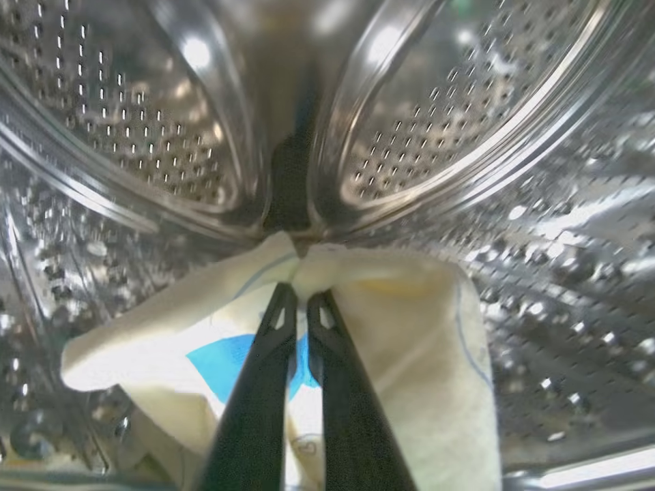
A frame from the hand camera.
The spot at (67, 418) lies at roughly 13.9cm from the camera.
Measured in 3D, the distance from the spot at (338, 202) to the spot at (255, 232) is 7.4cm.
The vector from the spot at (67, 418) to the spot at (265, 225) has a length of 17.9cm.
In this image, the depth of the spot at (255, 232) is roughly 27.6cm.
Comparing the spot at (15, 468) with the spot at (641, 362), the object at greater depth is the spot at (641, 362).
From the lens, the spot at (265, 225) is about 27.7cm away.
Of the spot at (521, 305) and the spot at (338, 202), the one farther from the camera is the spot at (338, 202).
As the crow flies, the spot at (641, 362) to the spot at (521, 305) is 5.9cm.
